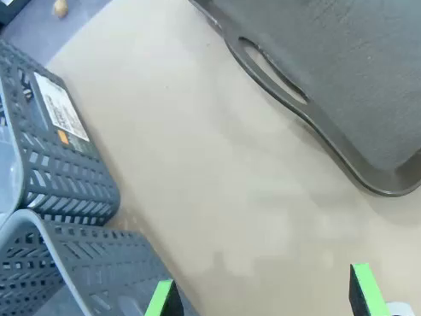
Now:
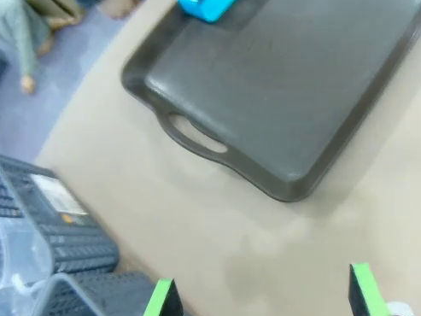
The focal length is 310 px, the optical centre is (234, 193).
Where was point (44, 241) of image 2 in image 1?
[20, 157]
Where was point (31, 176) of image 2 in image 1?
[34, 75]
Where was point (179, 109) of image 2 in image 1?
[253, 38]
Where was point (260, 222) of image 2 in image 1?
[326, 210]
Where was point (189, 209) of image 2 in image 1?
[232, 168]
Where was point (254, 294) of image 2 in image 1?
[290, 302]
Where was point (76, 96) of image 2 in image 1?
[118, 0]
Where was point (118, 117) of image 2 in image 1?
[165, 31]
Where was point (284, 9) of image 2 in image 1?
out of view
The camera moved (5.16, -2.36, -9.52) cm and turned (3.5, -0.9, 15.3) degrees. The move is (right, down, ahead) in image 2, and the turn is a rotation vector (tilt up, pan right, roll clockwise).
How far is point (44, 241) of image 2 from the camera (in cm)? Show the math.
Same point in image 1: (20, 157)
Lens distortion: too large to triangulate
Depth by eye ≈ 25.8 cm
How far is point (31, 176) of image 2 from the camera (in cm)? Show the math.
Same point in image 1: (34, 75)
Lens distortion: too large to triangulate
Depth by eye ≈ 34.9 cm
